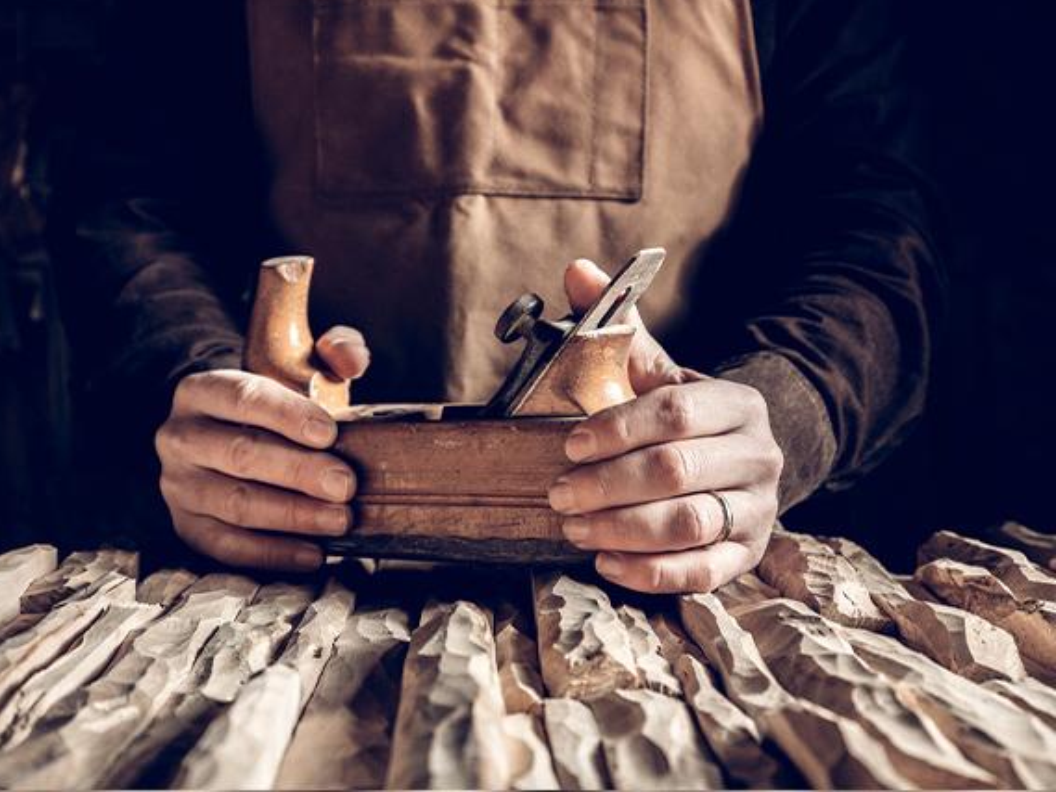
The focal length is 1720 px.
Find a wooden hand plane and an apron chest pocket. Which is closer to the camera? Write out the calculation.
Wooden hand plane: at (459, 442), depth: about 66.3 cm
Apron chest pocket: at (481, 89), depth: about 86.2 cm
Depths: 66.3 < 86.2
Closer to the camera: wooden hand plane
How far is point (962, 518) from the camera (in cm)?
113.5
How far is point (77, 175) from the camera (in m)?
0.95
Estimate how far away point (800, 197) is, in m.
0.89
